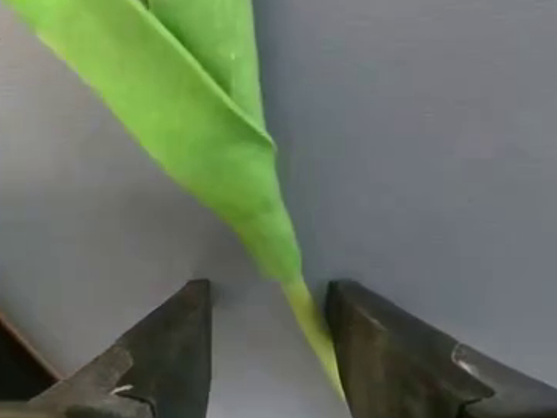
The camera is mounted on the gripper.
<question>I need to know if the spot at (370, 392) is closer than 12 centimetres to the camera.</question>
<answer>Yes</answer>
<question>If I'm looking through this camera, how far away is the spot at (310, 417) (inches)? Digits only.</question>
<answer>4.9</answer>
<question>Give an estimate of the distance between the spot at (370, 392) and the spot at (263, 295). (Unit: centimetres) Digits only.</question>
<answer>2.9</answer>
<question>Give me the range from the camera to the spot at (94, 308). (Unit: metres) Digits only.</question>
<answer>0.111</answer>
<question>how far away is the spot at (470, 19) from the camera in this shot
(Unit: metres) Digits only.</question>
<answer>0.072</answer>
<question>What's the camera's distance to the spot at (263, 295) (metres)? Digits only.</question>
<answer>0.103</answer>
